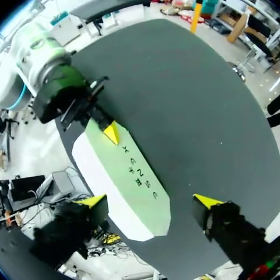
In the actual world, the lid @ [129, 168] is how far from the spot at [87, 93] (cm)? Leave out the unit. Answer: 15.4
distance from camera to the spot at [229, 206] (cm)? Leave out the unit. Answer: 5.9
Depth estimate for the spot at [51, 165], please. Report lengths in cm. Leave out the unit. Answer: 121.8
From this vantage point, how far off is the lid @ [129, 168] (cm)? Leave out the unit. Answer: 21.5
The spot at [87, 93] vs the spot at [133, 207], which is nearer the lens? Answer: spot at [133, 207]
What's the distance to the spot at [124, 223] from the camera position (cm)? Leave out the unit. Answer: 16.1
